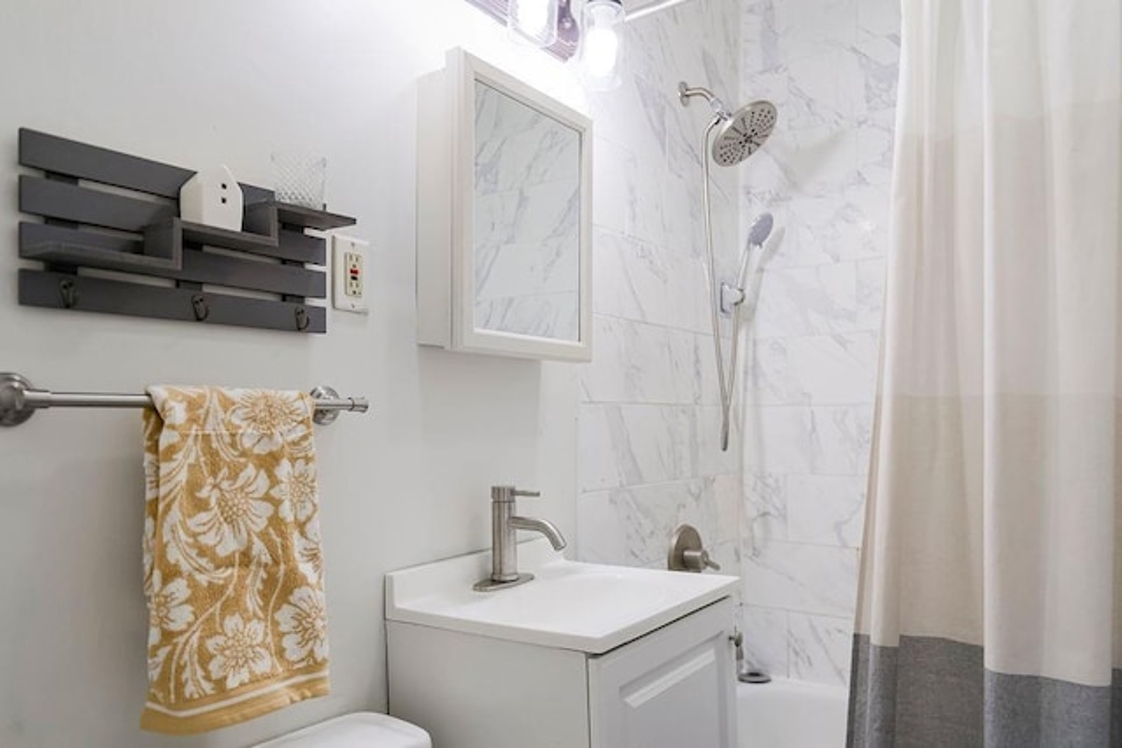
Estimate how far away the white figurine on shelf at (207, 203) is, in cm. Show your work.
Edge pixels: (218, 165), (218, 229)
Real size ≈ 8.7 cm
Size in pixels = 229 − 165 = 64 px
Focal length ≈ 790 px
Distance from the camera = focal length × real size ÷ size in pixels = 790 × 8.7 ÷ 64 = 107.4 cm
